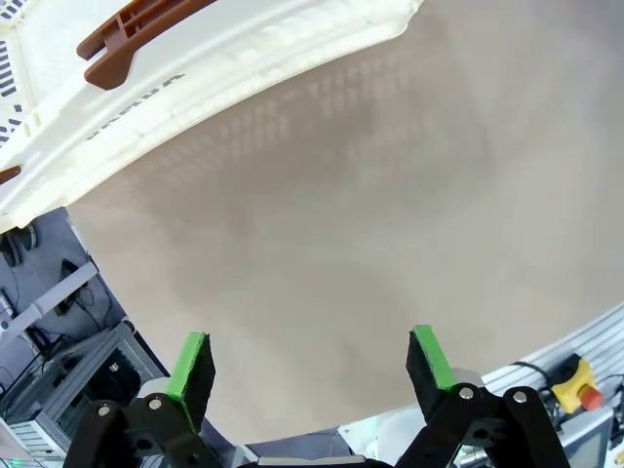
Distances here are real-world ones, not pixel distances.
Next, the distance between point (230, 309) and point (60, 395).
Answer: 108.3cm.
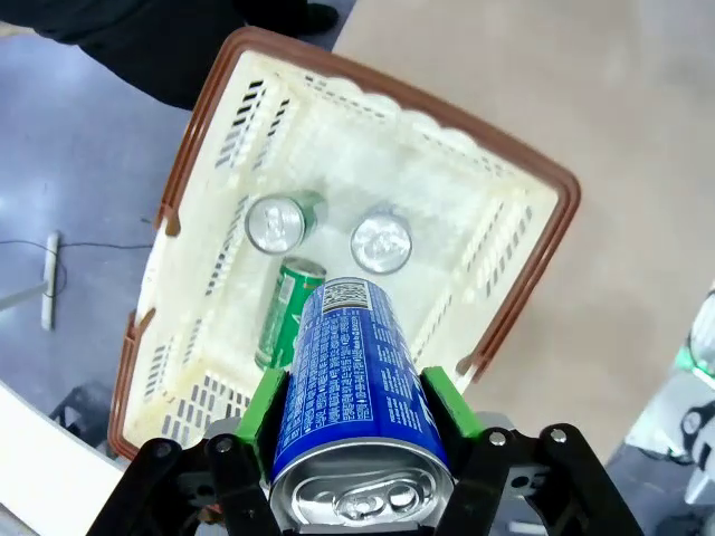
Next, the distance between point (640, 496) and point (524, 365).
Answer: 202.3cm.
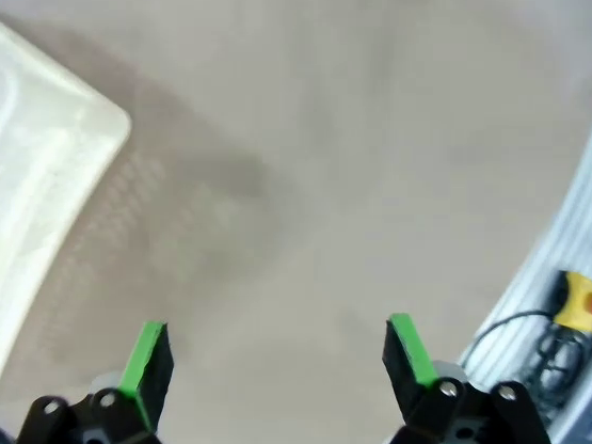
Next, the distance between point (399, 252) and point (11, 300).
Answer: 32.5cm.
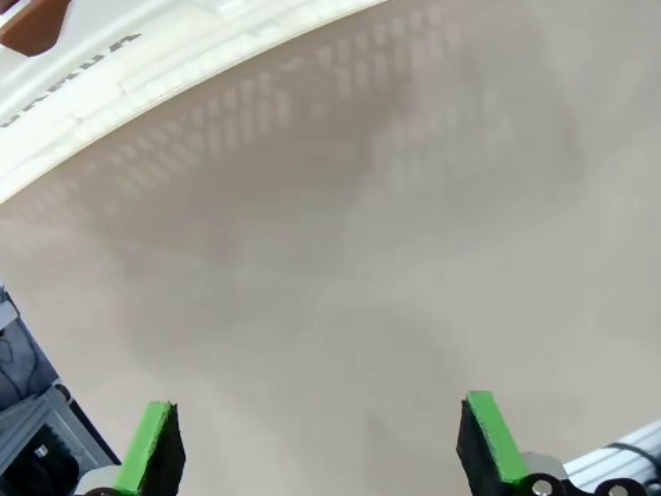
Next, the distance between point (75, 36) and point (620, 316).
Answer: 35.2cm.
